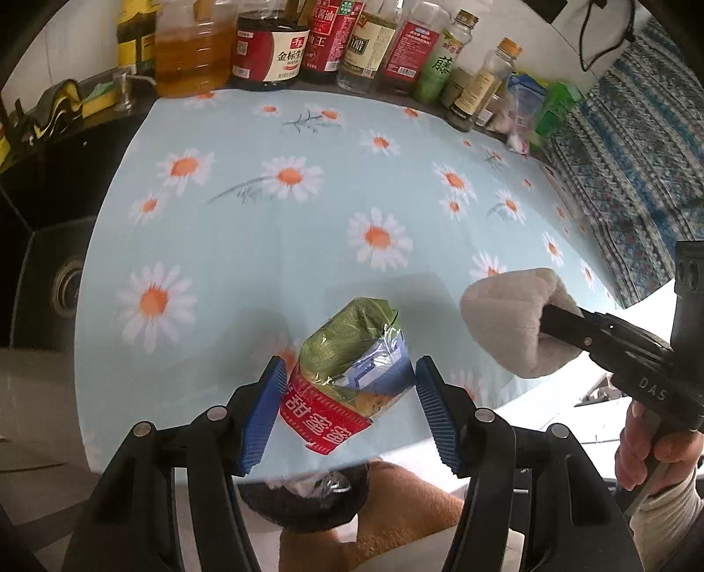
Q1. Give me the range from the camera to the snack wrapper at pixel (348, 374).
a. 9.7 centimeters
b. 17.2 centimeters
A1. a

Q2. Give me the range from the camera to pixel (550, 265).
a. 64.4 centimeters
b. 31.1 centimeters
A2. b

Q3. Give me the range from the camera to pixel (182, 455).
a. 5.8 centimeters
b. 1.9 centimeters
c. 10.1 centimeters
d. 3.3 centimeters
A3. a

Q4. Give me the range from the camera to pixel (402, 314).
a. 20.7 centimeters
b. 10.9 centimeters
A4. a

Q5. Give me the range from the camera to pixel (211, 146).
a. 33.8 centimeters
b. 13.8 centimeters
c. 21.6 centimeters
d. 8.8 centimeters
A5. c

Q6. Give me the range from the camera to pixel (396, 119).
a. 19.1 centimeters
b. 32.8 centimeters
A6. b

